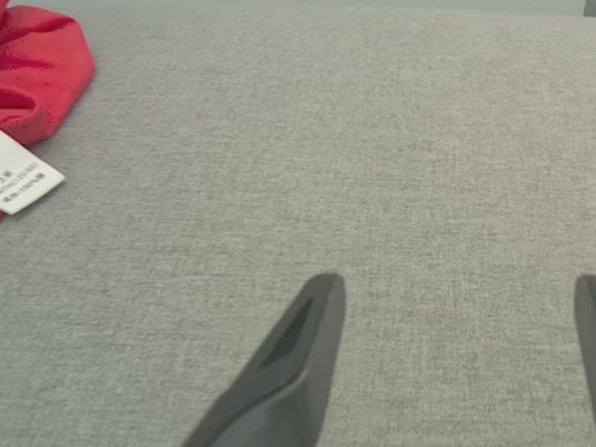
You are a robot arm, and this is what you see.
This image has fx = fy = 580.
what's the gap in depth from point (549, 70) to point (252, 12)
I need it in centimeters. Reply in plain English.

Around 9.0 cm deeper.

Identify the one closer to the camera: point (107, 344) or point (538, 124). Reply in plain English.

Should be point (107, 344).

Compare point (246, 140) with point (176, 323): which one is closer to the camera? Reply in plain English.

Point (176, 323), I think.

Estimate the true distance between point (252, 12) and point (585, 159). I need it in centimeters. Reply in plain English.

I get 23.1 cm.

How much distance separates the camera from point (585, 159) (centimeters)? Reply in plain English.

It's 22.4 cm away.

